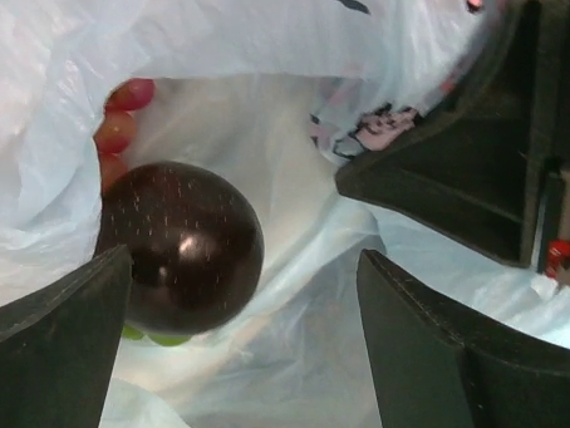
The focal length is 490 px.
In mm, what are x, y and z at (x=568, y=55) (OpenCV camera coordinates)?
(62, -35, 108)

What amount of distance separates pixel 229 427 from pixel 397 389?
155 mm

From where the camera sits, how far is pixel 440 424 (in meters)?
0.084

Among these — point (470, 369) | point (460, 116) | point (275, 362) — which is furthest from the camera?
point (275, 362)

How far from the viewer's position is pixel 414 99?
14.7cm

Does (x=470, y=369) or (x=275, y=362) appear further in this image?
(x=275, y=362)

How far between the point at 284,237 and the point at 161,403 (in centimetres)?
9.6

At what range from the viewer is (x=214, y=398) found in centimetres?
23.6

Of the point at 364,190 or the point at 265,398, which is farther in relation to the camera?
the point at 265,398

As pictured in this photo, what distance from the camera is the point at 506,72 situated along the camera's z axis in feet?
0.410

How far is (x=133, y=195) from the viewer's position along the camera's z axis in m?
0.173

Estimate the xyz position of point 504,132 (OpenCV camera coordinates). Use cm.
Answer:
(6.4, -2.4, 14.6)

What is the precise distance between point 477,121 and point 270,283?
12.9 cm

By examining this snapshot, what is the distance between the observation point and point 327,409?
26.1 cm

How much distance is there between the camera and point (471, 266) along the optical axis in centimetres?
22.3

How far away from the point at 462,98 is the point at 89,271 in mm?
109

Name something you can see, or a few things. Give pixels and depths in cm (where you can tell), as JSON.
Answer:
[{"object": "dark glossy ball", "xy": [180, 249], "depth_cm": 16.8}, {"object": "bag", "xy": [49, 44]}]

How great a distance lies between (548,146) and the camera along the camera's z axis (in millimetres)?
127
